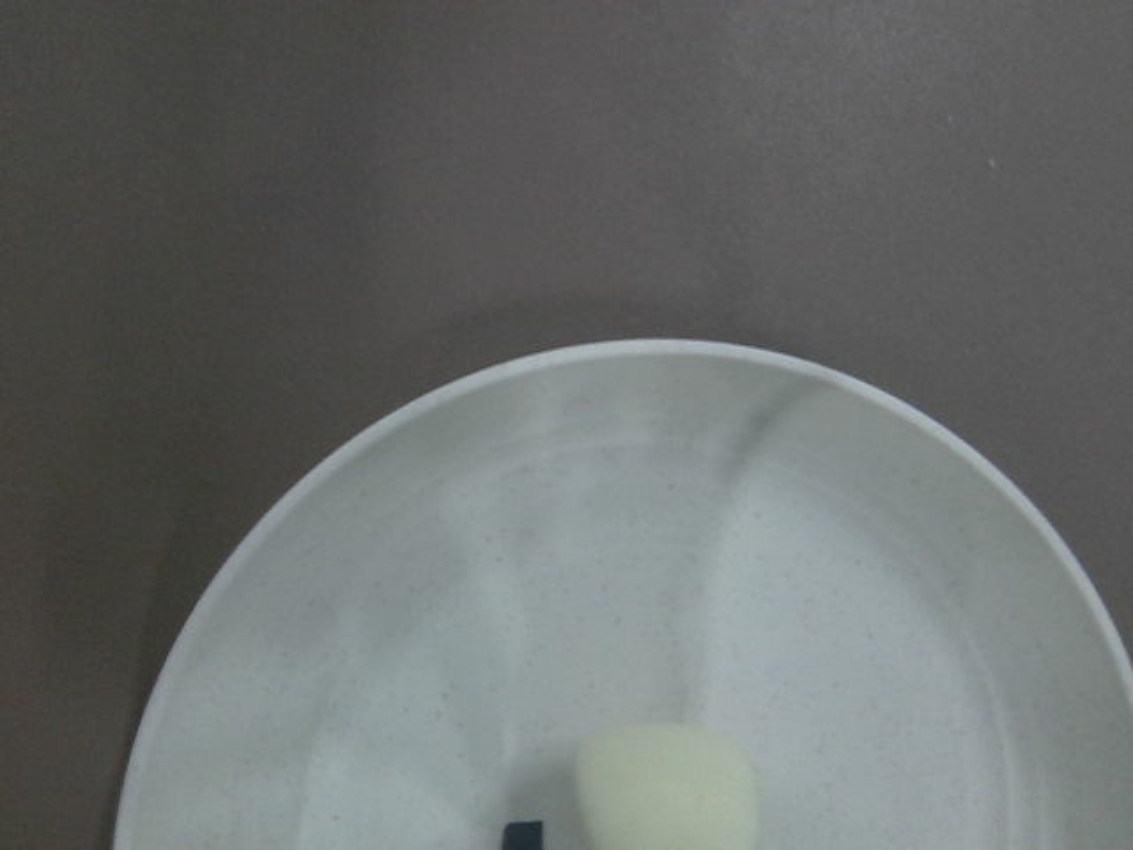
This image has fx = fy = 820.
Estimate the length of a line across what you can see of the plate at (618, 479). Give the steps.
Real span ~ 17.0 cm
Edges: (204, 595), (1096, 595)
Span in the image = 1096 - 204 = 892 px
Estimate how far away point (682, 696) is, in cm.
17.8
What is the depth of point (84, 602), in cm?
17.0
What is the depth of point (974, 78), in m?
0.201
